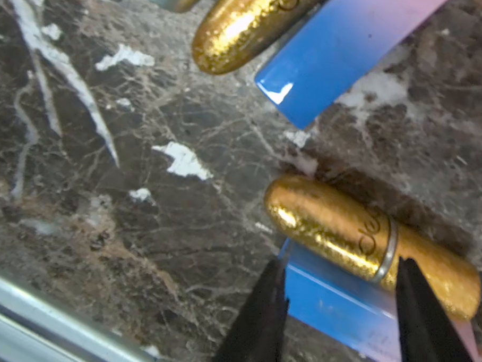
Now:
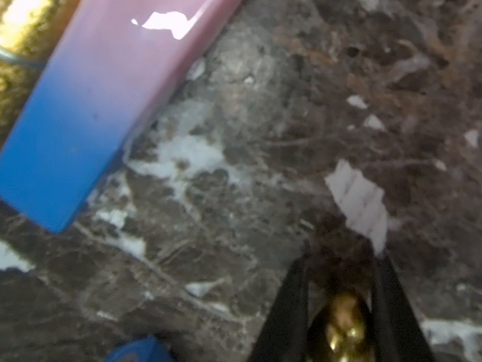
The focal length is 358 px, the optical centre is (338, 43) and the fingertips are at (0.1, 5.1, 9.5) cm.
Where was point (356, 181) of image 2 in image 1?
out of view
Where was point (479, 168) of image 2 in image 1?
out of view
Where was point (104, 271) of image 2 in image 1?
[274, 185]
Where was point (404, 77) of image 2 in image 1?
out of view
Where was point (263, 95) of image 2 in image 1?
[453, 46]
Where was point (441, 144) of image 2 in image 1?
out of view
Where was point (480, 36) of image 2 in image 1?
out of view
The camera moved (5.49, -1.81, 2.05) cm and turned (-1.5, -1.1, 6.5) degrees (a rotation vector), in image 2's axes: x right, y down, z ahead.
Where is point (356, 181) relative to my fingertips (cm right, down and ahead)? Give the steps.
Same point in image 1: out of view, so can't triangulate
Depth ≈ 9.2 cm
Right of the camera ≈ 0.5 cm
Down from the camera ≈ 3.3 cm
From the fingertips = (right, down, depth) − fingertips = (0.5, 3.3, 9.2) − (0.1, 5.1, 9.5) = (0.4, -1.8, -0.3) cm
Would the fingertips close on that exact spot? maybe
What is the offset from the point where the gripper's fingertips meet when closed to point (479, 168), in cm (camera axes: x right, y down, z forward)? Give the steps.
Same point in image 1: out of view, so can't triangulate
Depth ≈ 8.9 cm
Right of the camera ≈ 3.5 cm
Down from the camera ≈ 2.9 cm
From the fingertips = (right, down, depth) − fingertips = (3.5, 2.9, 8.9) − (0.1, 5.1, 9.5) = (3.4, -2.2, -0.6) cm
Would the fingertips close on that exact spot? no
